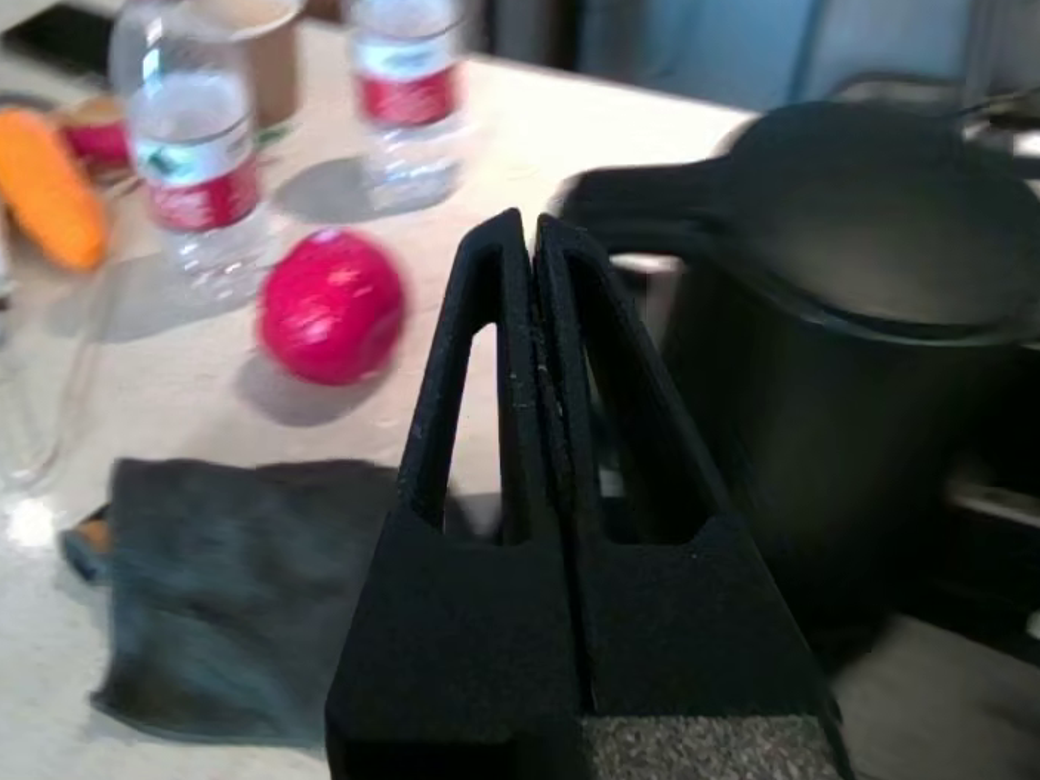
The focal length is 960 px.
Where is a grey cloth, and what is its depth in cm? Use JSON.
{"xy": [244, 542], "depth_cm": 40.8}
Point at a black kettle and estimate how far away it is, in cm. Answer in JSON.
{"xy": [869, 243], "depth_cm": 30.8}
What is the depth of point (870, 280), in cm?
29.8
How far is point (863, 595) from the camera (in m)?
0.397
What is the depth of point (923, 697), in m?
0.381
